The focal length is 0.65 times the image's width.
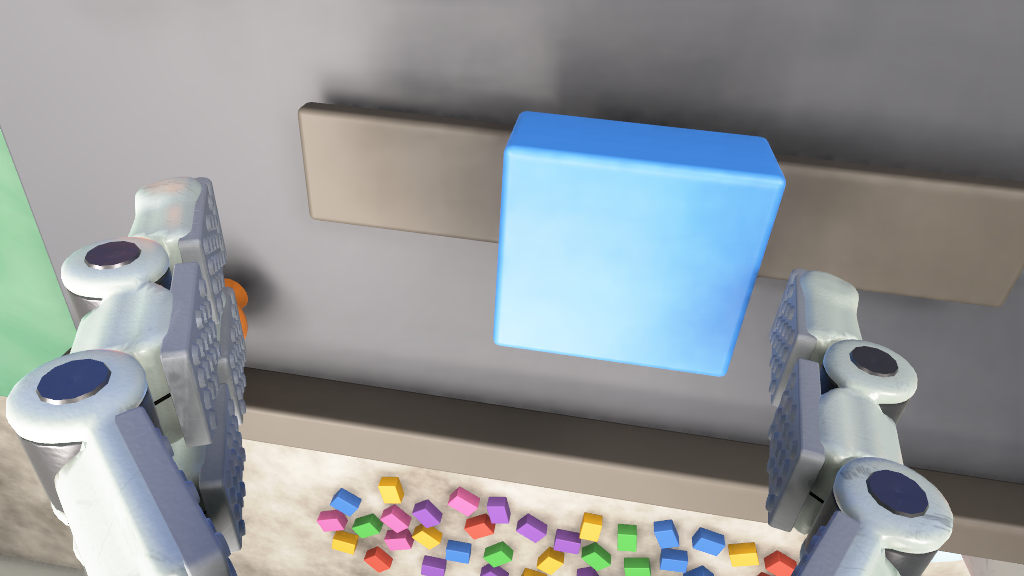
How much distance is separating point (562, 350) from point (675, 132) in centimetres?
6.0

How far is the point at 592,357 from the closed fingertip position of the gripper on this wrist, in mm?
37

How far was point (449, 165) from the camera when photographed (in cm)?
18.6

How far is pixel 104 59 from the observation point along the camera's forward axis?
7.84 inches

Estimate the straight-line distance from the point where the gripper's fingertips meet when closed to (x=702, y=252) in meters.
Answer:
0.044

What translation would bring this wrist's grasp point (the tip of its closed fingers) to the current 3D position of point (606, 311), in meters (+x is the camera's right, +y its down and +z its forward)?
(0.024, 0.006, 0.016)

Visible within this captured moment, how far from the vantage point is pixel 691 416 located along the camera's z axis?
24.0cm

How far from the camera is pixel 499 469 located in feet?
0.781

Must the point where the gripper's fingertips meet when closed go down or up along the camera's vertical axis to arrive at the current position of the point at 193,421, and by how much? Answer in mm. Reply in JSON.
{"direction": "down", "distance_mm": 19}

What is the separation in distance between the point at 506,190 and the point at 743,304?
0.061m

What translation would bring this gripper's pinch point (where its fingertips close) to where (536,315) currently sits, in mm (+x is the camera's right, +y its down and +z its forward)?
(7, 7, 20)

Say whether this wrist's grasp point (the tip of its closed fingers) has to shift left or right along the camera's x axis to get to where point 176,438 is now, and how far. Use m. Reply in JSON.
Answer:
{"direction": "left", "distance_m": 0.049}

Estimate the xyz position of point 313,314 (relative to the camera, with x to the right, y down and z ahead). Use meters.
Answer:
(-0.071, 0.010, 0.241)

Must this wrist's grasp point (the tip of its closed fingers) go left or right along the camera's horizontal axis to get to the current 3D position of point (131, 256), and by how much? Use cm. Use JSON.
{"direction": "left", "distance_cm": 5.9}

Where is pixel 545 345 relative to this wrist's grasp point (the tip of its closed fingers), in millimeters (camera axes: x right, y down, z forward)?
(9, 15, 25)

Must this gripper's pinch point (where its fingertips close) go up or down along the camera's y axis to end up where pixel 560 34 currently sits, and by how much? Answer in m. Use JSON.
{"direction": "up", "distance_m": 0.066}

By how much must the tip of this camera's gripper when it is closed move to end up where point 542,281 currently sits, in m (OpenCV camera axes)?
(0.008, -0.001, 0.014)

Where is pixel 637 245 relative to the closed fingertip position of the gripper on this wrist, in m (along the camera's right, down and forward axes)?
(0.029, -0.009, 0.005)

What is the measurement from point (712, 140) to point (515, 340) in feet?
0.222

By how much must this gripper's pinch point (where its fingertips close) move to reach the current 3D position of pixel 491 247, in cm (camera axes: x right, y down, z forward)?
(-0.6, -1.3, 6.9)
